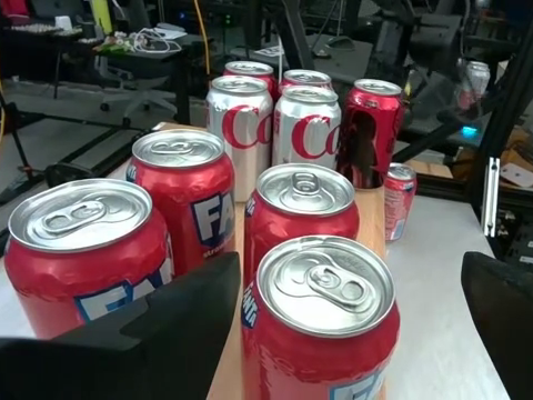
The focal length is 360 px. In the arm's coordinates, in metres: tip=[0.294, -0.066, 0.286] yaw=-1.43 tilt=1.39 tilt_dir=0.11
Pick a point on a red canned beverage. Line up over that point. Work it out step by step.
Red canned beverage: at (88, 251)
Going straight down, the gripper lands at: (333, 326)
Gap right in the image ≈ -0.097 m
Gap up in the image ≈ 0.027 m
Image right, in the arm's axes = (cos(yaw), sin(yaw)) = (cos(-1.43), sin(-1.43)) = (0.140, -0.990)
Image up, in the arm's axes = (-sin(yaw), cos(yaw)) = (0.990, 0.140)
Move = gap right · image right + gap up · image up = -0.097 · (0.140, -0.990) + 0.027 · (0.990, 0.140) = (0.013, 0.100) m
Target = tip + move = (0.294, -0.066) + (0.013, 0.100) = (0.307, 0.034) m
Distance to move = √(0.013² + 0.100²) = 0.101 m
Lined up before moving (within 0.02 m)? 0.101 ≥ 0.02, so no
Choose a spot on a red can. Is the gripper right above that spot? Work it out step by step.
Red can: at (301, 205)
Going straight down, the gripper lands at: (333, 326)
Gap right in the image ≈ -0.014 m
Gap up in the image ≈ 0.075 m
Image right, in the arm's axes = (cos(yaw), sin(yaw)) = (cos(-1.43), sin(-1.43)) = (0.140, -0.990)
Image up, in the arm's axes = (-sin(yaw), cos(yaw)) = (0.990, 0.140)
Move = gap right · image right + gap up · image up = -0.014 · (0.140, -0.990) + 0.075 · (0.990, 0.140) = (0.072, 0.024) m
Target = tip + move = (0.294, -0.066) + (0.072, 0.024) = (0.366, -0.042) m
Distance to move = √(0.072² + 0.024²) = 0.076 m
Lined up (within 0.02 m)? 0.076 ≥ 0.02, so no
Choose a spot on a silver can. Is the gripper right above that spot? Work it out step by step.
Silver can: at (239, 100)
Going straight down, the gripper lands at: (333, 326)
Gap right in the image ≈ -0.077 m
Gap up in the image ≈ 0.247 m
Image right, in the arm's axes = (cos(yaw), sin(yaw)) = (cos(-1.43), sin(-1.43)) = (0.140, -0.990)
Image up, in the arm's axes = (-sin(yaw), cos(yaw)) = (0.990, 0.140)
Move = gap right · image right + gap up · image up = -0.077 · (0.140, -0.990) + 0.247 · (0.990, 0.140) = (0.234, 0.111) m
Target = tip + move = (0.294, -0.066) + (0.234, 0.111) = (0.528, 0.045) m
Distance to move = √(0.234² + 0.111²) = 0.259 m
Lined up (within 0.02 m)? 0.259 ≥ 0.02, so no
